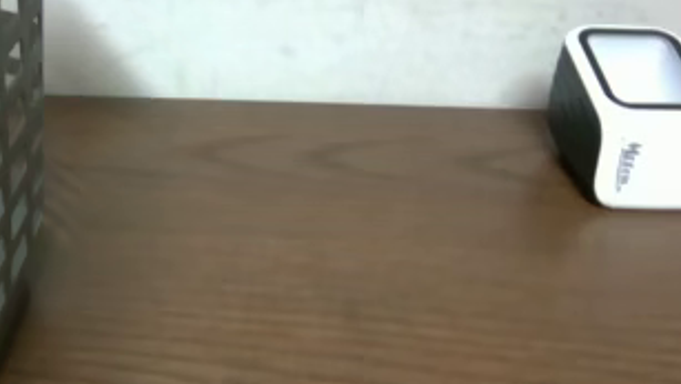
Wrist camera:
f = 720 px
Q1. Please give distance of the point at column 225, row 260 from the point at column 340, row 5.
A. 0.167 m B. 0.257 m
A1. B

Q2. How much further away from here is the point at column 340, row 5 than the point at column 435, row 251?
A. 0.137 m B. 0.249 m
A2. A

Q3. How much distance separates the camera from the point at column 198, row 318?
A. 0.850 m B. 1.294 m C. 0.558 m D. 0.367 m
A3. D

Q4. Which of the two, the point at column 114, row 358 or the point at column 327, row 245, is further from the camera?
A. the point at column 327, row 245 B. the point at column 114, row 358
A4. A

Q5. What depth would a depth sensor at the camera report for the point at column 349, row 342?
A. 0.365 m B. 0.580 m C. 0.920 m
A5. A

Q6. Range to the point at column 225, row 260?
A. 0.414 m B. 1.441 m C. 0.772 m D. 0.222 m
A6. A

Q7. What is the direct line distance between the point at column 114, row 358 and the point at column 349, row 342?
A. 0.478 m B. 0.236 m C. 0.117 m D. 0.058 m
A7. C

